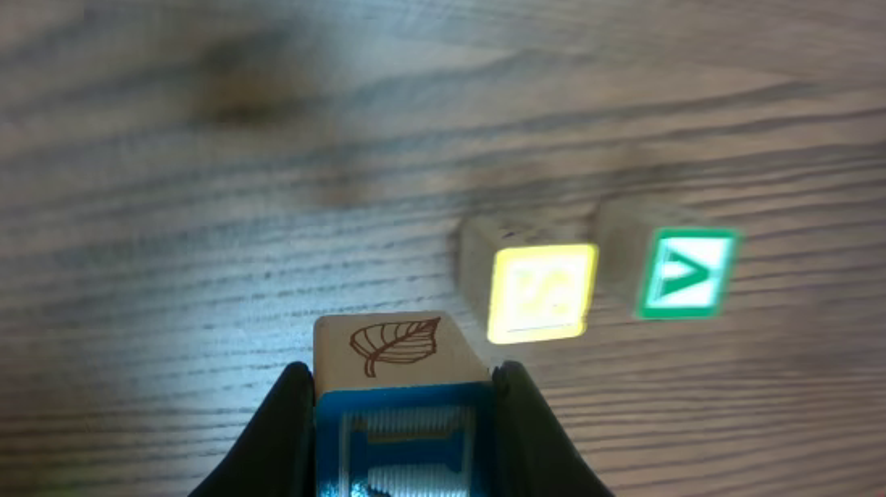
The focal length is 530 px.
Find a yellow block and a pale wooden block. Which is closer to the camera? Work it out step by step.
Yellow block: pixel (543, 286), depth ≈ 14.9 cm
Pale wooden block: pixel (381, 350), depth ≈ 10.0 cm
Compare the depths: 10.0 < 14.9
Answer: pale wooden block
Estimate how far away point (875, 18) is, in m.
0.18
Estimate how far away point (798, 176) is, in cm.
19.4
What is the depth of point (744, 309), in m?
0.21
